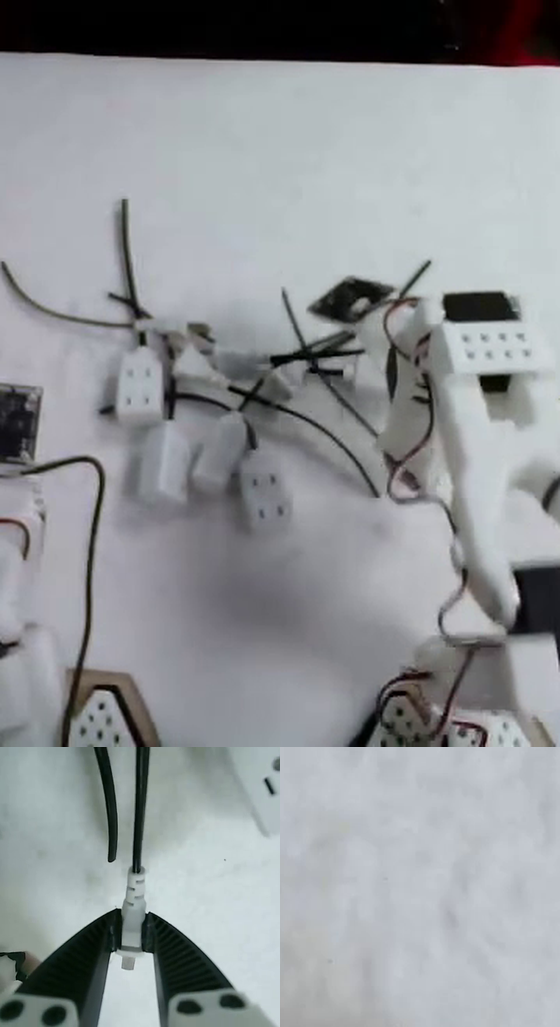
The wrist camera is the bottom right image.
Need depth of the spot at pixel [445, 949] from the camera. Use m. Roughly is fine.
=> 0.15
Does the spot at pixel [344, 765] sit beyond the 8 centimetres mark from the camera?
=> Yes
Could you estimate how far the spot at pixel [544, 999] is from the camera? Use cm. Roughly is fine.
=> 14
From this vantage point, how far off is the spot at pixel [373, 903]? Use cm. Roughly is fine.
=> 16
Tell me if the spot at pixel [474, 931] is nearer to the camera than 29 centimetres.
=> Yes
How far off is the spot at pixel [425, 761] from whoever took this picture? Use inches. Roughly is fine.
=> 7
